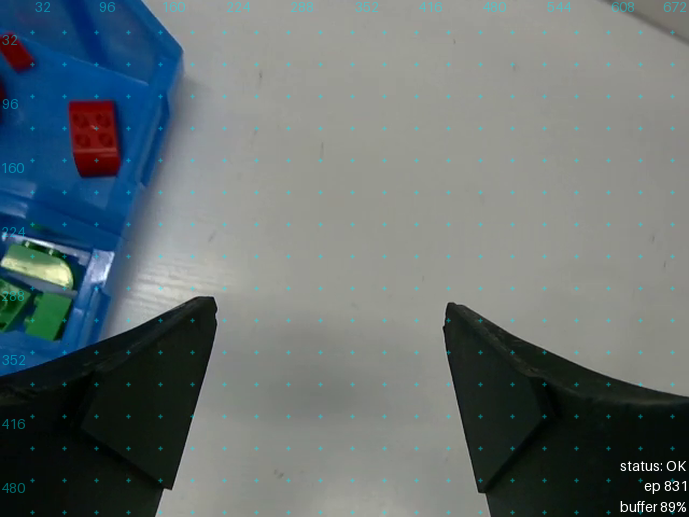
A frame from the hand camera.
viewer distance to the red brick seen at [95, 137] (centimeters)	32.6
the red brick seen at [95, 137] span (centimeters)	6.0
